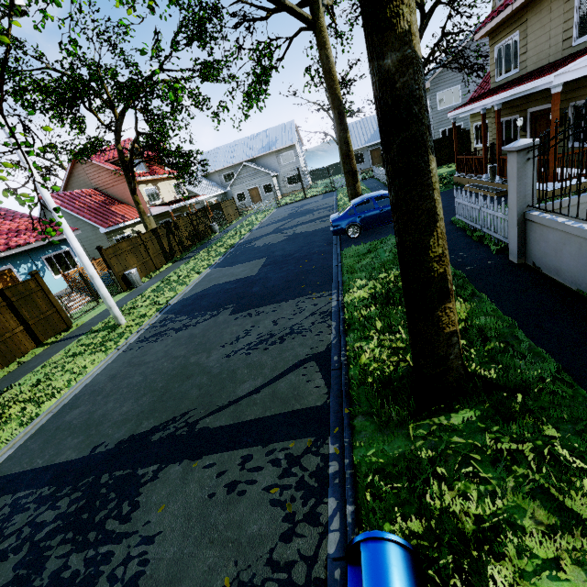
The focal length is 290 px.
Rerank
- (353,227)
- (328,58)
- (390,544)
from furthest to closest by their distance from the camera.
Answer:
(328,58) → (353,227) → (390,544)

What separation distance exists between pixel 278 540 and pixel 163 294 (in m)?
11.7

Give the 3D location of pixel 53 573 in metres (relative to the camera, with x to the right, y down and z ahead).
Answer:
(-2.82, 3.29, 3.45)

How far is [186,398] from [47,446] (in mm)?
2852

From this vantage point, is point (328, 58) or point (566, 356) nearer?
point (566, 356)

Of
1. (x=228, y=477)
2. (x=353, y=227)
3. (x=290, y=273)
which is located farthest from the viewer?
(x=353, y=227)

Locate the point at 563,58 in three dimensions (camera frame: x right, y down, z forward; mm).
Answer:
(8628, -7515, 9375)

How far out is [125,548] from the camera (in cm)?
347

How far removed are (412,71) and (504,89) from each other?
36.2ft

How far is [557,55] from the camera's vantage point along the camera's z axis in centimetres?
1002

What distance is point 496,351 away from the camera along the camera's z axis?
4.42m

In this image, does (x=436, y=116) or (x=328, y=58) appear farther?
(x=436, y=116)

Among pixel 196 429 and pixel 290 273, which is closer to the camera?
pixel 196 429

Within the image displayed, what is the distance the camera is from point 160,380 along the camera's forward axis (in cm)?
673

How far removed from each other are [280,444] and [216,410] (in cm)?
157

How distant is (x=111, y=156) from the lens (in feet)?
80.3

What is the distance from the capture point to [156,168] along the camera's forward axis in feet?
94.1

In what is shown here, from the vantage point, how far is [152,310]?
1157 centimetres

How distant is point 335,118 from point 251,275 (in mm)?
11487

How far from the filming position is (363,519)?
9.94 ft

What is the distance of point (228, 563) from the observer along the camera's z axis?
119 inches

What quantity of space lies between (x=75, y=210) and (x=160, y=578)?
24620 mm

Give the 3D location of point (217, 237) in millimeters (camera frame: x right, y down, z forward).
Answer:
(-6534, -4871, 25344)
